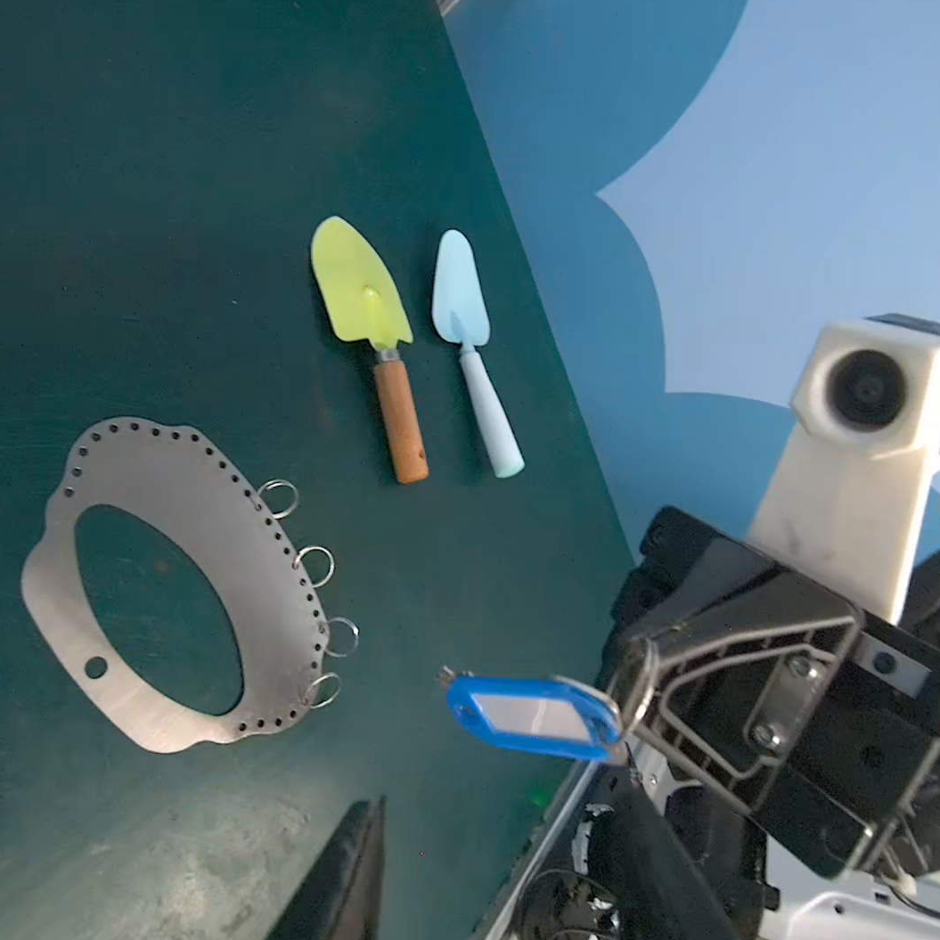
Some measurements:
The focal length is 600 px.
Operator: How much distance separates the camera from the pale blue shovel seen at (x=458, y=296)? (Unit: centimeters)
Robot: approx. 50.9 cm
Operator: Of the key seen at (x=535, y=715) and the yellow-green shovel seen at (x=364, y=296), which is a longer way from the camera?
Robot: the yellow-green shovel
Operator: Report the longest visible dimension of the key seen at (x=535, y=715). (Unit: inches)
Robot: approx. 1.6 in
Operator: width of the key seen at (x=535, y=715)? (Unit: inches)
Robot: approx. 0.7 in
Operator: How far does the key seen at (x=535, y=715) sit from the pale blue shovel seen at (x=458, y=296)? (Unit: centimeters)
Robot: approx. 42.2 cm
